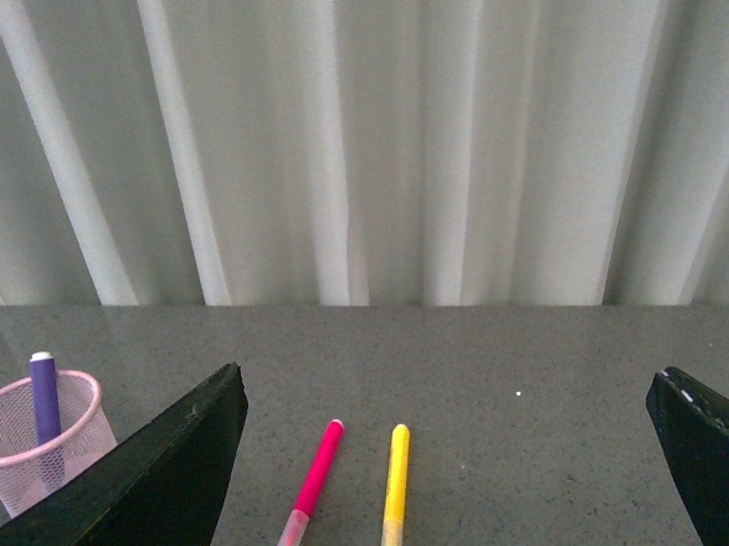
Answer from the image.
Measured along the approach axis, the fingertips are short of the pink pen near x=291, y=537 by 137 millimetres.
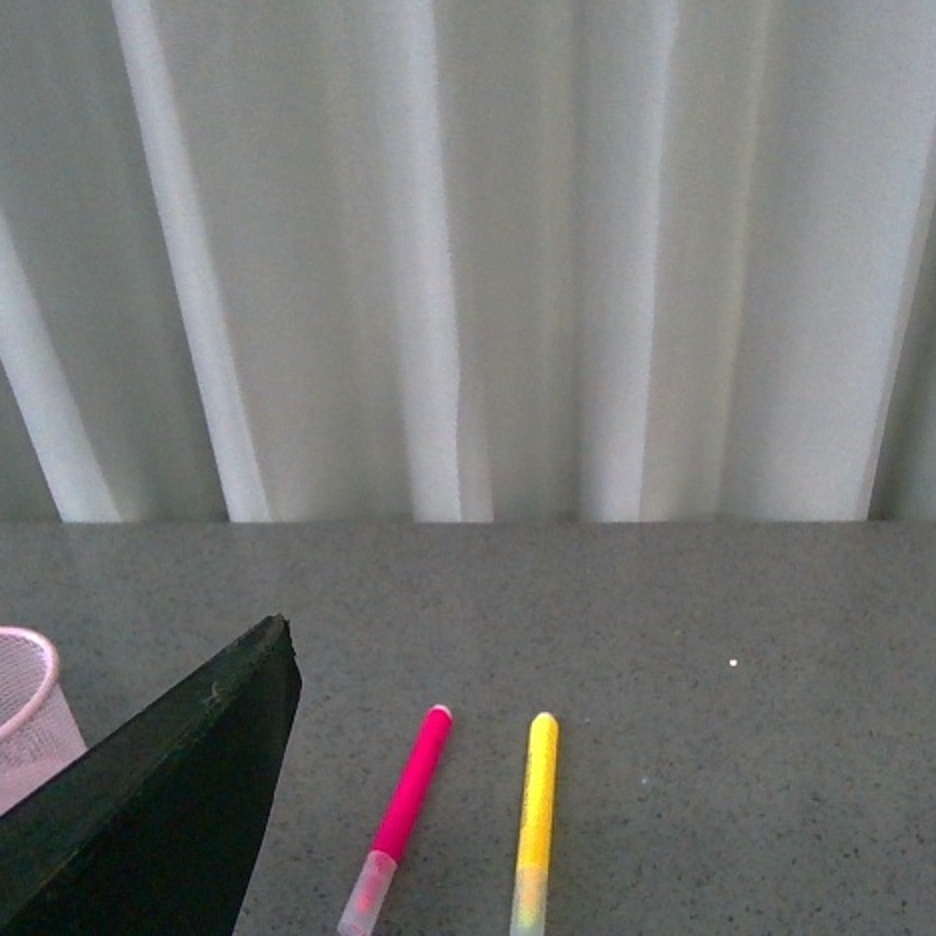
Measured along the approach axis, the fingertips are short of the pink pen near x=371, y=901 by 135 millimetres.
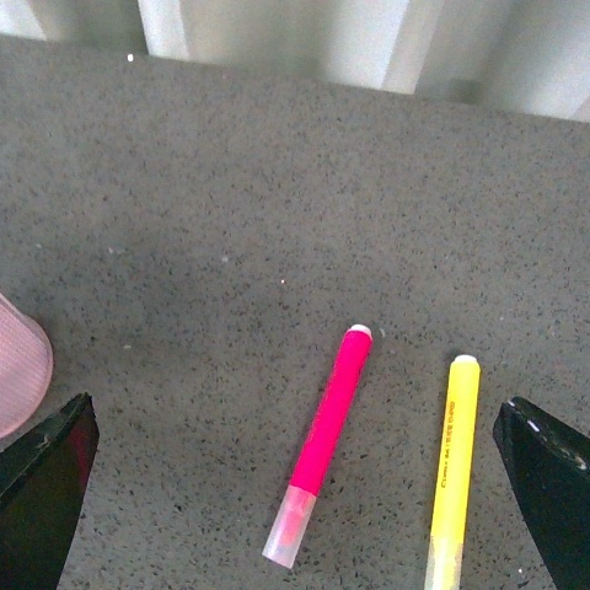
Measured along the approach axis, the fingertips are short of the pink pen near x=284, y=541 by 68 millimetres.
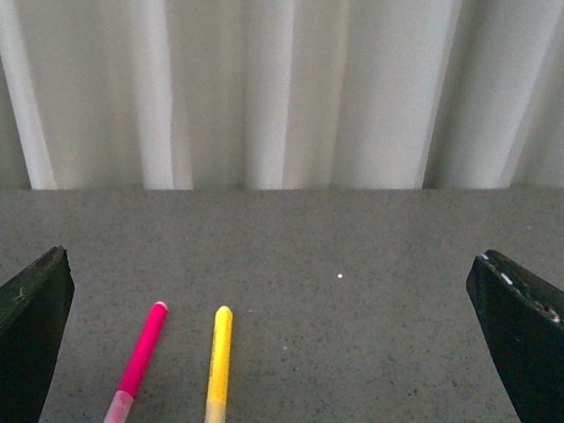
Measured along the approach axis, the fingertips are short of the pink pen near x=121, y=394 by 155 millimetres.
